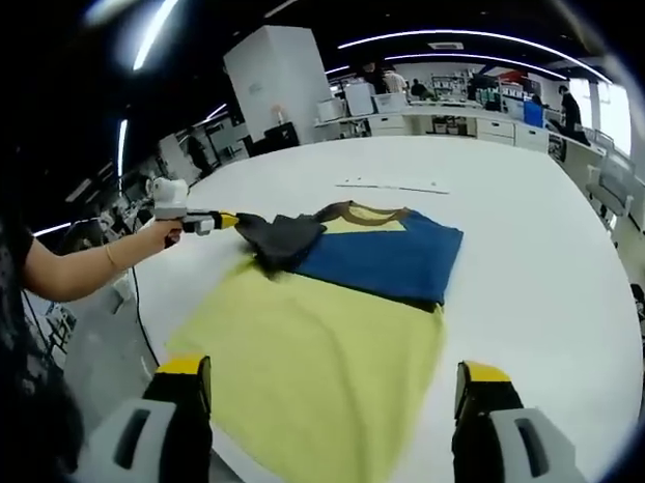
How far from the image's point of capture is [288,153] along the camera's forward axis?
1157 millimetres

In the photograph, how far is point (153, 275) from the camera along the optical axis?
0.51m

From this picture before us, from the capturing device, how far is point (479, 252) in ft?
0.85

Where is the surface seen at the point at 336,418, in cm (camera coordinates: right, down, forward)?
(1.2, 16.0, 15.1)

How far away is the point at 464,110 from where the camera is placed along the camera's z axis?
72.64 inches

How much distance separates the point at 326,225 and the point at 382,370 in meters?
0.29

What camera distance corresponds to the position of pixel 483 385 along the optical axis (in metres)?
0.06

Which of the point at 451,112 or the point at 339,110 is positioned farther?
the point at 339,110

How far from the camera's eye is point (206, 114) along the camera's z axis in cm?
427.4

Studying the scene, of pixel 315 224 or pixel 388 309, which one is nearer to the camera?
pixel 388 309

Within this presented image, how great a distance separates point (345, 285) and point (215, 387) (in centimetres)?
22.0

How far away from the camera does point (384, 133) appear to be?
6.830 feet

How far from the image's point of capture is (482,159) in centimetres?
52.0

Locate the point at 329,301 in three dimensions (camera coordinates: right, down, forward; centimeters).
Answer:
(0.8, 7.5, 27.0)

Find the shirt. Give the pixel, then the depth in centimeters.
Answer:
(330, 336), 22.8 centimeters

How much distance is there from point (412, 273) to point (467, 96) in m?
5.97

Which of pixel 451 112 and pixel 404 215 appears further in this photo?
pixel 451 112

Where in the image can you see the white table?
[527, 232]

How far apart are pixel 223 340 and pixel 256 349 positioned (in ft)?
0.20
